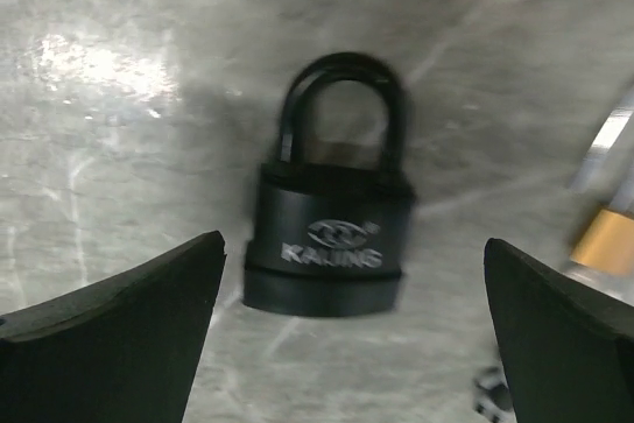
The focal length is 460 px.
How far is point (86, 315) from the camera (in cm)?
8.1
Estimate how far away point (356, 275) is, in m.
0.156
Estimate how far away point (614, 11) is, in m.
0.151
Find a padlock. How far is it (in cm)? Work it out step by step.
Position in the image: (324, 252)
Edges: (315, 315), (359, 53)
Span in the image = √((359 − 315)² + (315 − 53)²) = 266 px
Actual span ≈ 8.9 cm
Depth = focal length × actual span ÷ span in the image = 460 × 8.9 ÷ 266 = 15.4 cm
